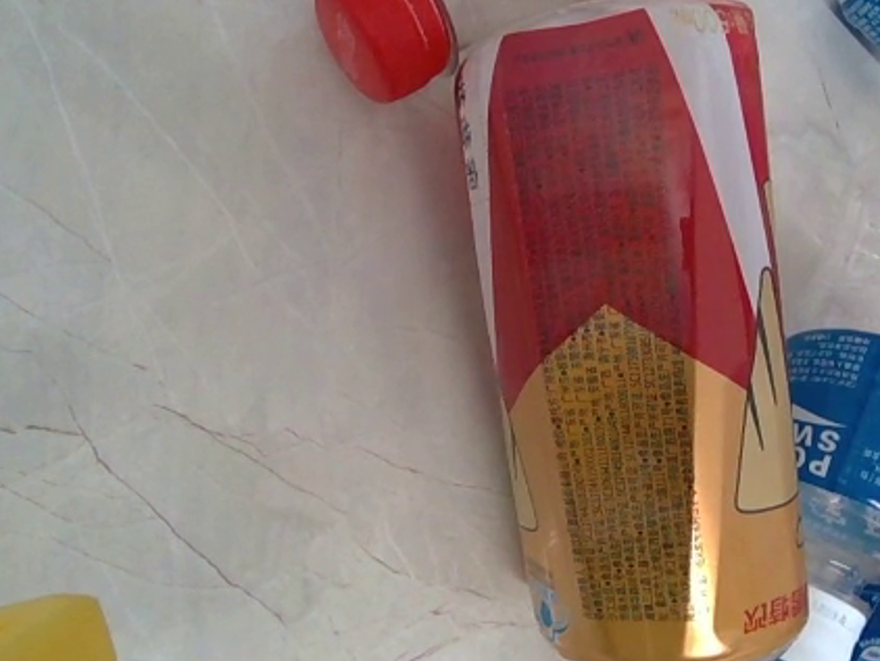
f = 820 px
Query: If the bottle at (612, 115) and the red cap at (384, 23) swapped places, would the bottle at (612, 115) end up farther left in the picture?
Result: yes
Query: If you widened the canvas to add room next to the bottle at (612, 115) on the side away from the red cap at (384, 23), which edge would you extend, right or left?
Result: right
